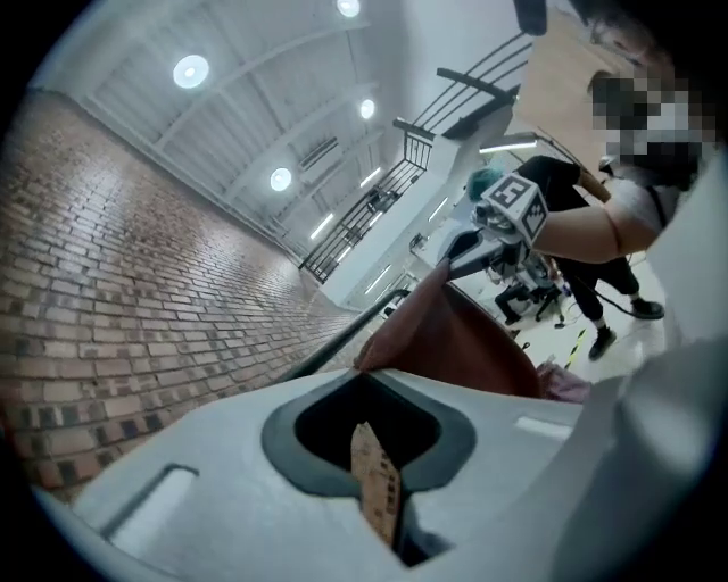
(1) Please report the distance between the lens and the spot at pixel (294, 341). A rough figure will do.
Solution: 124 centimetres
(2) Please report the distance between the lens and the spot at pixel (224, 280). A rough figure will do.
Solution: 113 centimetres
(3) Please report the distance between the lens and the spot at pixel (228, 350). A rough figure will do.
Solution: 67 centimetres
(4) Please report the distance between the lens and the spot at pixel (224, 377). A rough figure will do.
Solution: 54 centimetres
(5) Please report the distance between the lens and the spot at pixel (215, 358). A rough figure will do.
Solution: 58 centimetres
